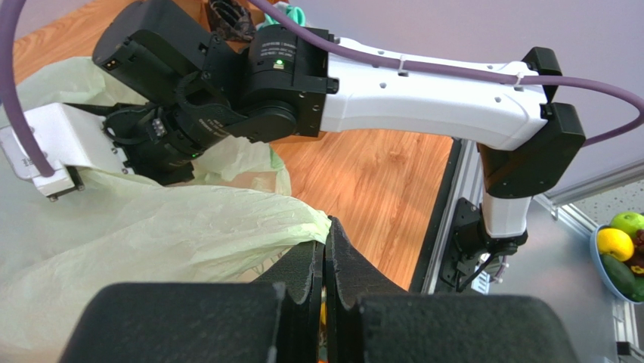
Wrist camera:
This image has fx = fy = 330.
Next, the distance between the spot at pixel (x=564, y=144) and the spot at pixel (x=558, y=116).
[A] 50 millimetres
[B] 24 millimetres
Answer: [B]
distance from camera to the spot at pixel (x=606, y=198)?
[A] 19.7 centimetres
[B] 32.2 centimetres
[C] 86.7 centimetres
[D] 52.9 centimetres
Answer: [C]
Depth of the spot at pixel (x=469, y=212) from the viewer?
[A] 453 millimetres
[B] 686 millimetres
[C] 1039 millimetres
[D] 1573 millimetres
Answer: [B]
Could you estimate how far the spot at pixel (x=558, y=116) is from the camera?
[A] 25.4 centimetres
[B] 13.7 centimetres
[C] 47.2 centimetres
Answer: [A]
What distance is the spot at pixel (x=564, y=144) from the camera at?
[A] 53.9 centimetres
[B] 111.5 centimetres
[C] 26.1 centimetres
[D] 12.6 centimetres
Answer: [C]
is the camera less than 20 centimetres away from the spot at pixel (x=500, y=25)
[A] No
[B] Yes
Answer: [A]
